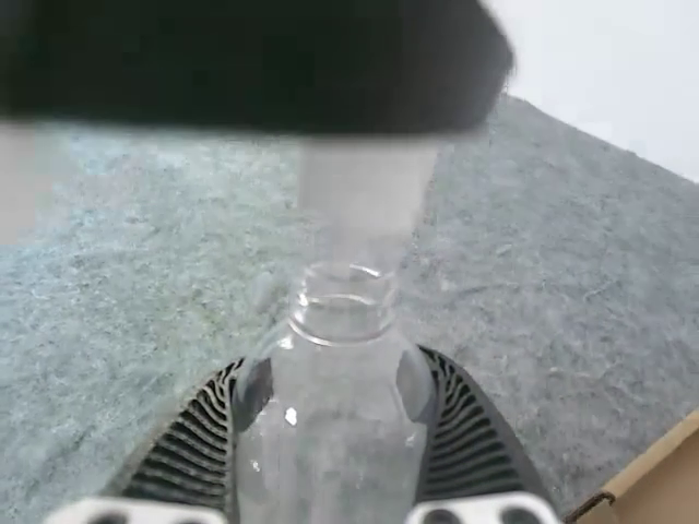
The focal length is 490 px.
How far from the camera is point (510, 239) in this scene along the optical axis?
316 millimetres

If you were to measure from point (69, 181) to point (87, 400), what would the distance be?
169 millimetres

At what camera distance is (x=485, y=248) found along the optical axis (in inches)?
12.19

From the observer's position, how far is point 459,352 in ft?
0.858

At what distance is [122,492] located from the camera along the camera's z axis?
7.8cm

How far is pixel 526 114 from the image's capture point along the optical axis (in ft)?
1.356

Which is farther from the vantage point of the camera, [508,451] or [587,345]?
[587,345]

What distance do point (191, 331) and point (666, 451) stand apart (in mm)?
241

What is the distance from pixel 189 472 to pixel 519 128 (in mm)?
380

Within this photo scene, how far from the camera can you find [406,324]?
0.891 ft

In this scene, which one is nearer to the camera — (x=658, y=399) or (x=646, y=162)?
(x=658, y=399)

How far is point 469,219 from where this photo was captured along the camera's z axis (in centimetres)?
32.5

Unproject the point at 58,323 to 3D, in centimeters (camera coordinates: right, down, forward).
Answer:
(-16.2, 3.3, 26.6)

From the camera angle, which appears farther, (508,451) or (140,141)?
(140,141)

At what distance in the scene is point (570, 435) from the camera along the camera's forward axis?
0.236 meters

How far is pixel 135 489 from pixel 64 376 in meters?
0.202

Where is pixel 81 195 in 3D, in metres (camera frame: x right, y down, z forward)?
(-0.184, -0.045, 0.328)

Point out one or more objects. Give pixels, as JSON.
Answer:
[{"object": "clear bottle", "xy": [332, 404]}]
